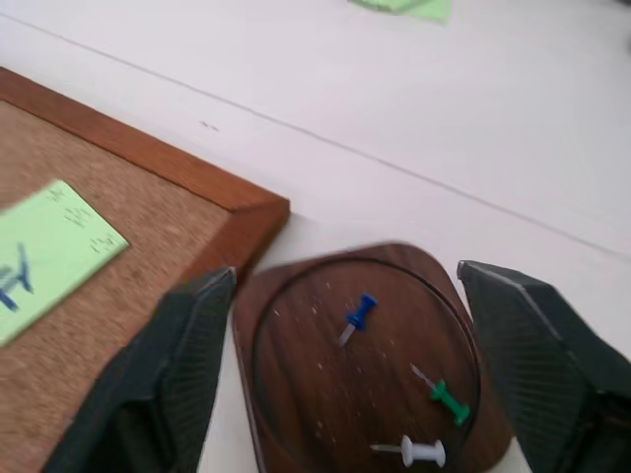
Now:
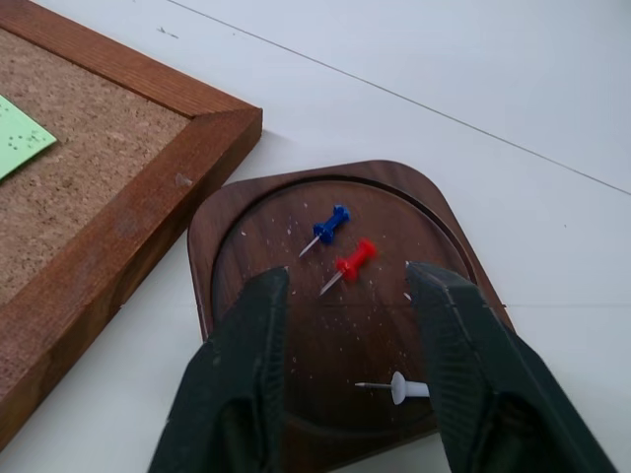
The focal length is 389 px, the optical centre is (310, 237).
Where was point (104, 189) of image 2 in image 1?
[164, 278]
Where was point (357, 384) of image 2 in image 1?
[372, 447]
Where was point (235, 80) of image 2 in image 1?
[266, 168]
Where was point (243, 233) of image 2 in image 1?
[276, 312]
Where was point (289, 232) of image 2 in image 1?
[314, 311]
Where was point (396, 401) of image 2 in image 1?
[406, 464]
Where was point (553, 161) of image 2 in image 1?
[553, 229]
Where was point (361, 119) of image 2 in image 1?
[376, 199]
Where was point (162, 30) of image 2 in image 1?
[204, 123]
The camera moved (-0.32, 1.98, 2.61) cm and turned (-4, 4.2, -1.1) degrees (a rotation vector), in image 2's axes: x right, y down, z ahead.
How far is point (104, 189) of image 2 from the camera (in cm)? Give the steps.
Match in image 1: (164, 278)
Lens distortion: small
Corrected for the turn = (164, 278) rotated by (4, -4.2, 1.1) degrees = (131, 248)
Disparity in y = 248 - 189 = 59 px
Pixels from centre = 248 - 237 = 11 px
Depth = (focal length × move down - pixels from centre × move ahead) / disparity = (389 × 1.98 - 11 × 2.61) / 59 = (770.22 - 28.71) / 59 = 741.51 / 59 = 12.6 cm
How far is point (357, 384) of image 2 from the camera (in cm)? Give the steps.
Match in image 1: (372, 447)
Lens distortion: small
Corrected for the turn = (372, 447) rotated by (4, -4.2, 1.1) degrees = (338, 412)
Disparity in y = 412 - 384 = 28 px
Pixels from centre = 412 - 237 = 175 px
Depth = (focal length × move down - pixels from centre × move ahead) / disparity = (389 × 1.98 - 175 × 2.61) / 28 = (770.22 - 456.75) / 28 = 313.47 / 28 = 11.2 cm
